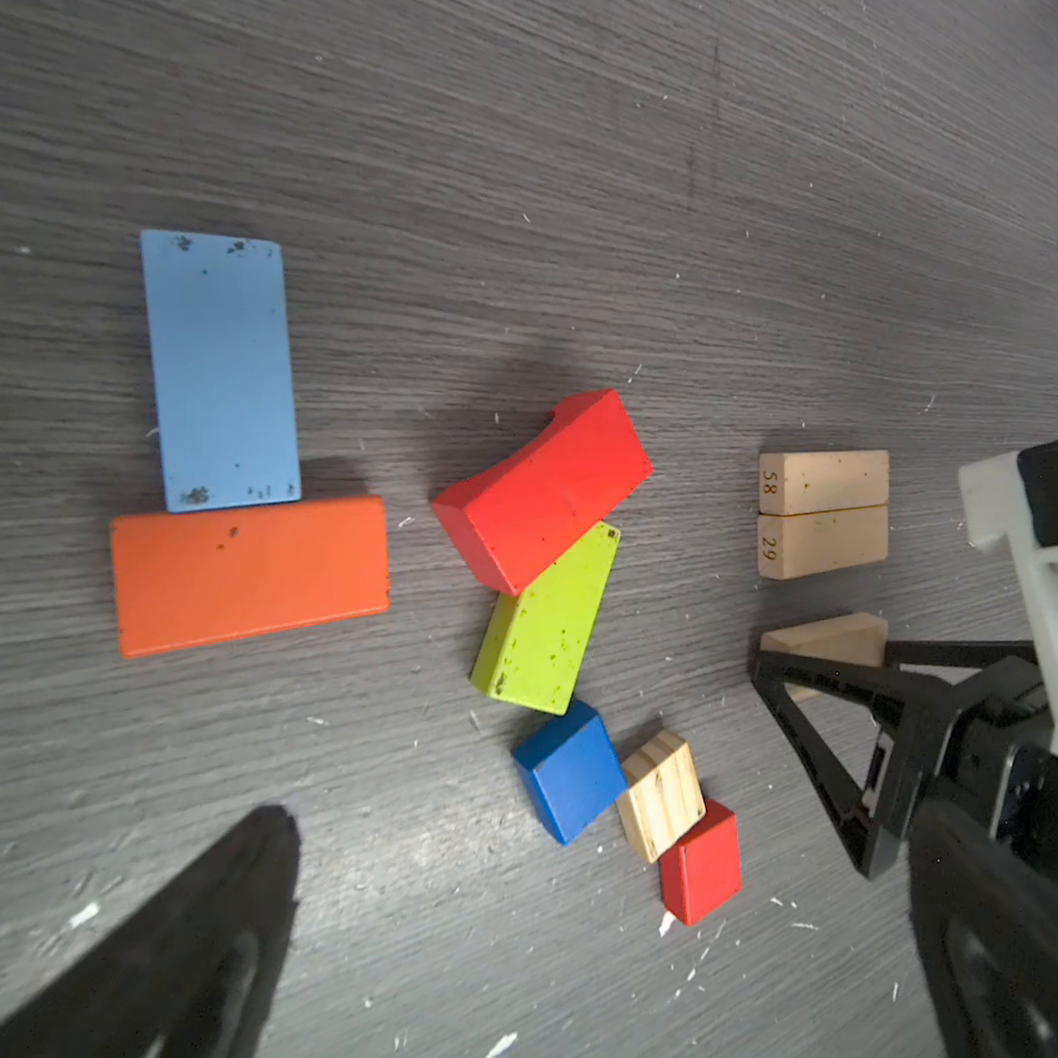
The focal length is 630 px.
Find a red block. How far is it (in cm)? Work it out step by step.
Pixel: (519, 514)
Edges: (520, 450), (583, 533)
Apparent span = sqrt((583 - 520)^2 + (533 - 450)^2) = 104 px
Physical span: about 3.1 cm
Depth = focal length * physical span / apparent span = 630 * 3.1 / 104 = 18.8 cm
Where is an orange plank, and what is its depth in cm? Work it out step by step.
Pixel: (236, 572)
Edges: (246, 508), (256, 634)
Apparent span = sqrt((256 - 246)^2 + (634 - 508)^2) = 126 px
Physical span: about 2.9 cm
Depth = focal length * physical span / apparent span = 630 * 2.9 / 126 = 14.5 cm
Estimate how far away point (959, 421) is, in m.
0.368
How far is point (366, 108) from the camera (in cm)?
18.2
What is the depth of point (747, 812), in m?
0.274
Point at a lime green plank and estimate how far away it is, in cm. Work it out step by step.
Pixel: (537, 632)
Edges: (500, 595), (593, 624)
Apparent span = sqrt((593 - 500)^2 + (624 - 595)^2) = 97 px
Physical span: about 3.3 cm
Depth = focal length * physical span / apparent span = 630 * 3.3 / 97 = 21.4 cm
